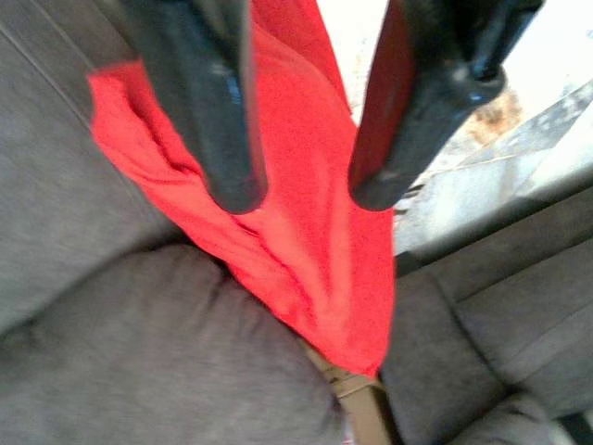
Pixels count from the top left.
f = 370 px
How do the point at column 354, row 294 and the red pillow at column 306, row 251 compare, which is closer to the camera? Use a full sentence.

Checking the point at column 354, row 294 against the red pillow at column 306, row 251, the one with less depth is the red pillow at column 306, row 251.

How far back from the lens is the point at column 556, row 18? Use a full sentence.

The distance between the lens and the point at column 556, row 18 is 69.7 cm.

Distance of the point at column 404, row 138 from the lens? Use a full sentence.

The point at column 404, row 138 sits 6.7 cm from the camera.

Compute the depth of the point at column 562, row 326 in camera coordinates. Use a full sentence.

The distance from the camera to the point at column 562, row 326 is 77.8 cm.

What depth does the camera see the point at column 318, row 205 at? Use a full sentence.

Along the camera's viewing axis, the point at column 318, row 205 is 22.1 cm out.

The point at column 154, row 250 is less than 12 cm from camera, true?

No

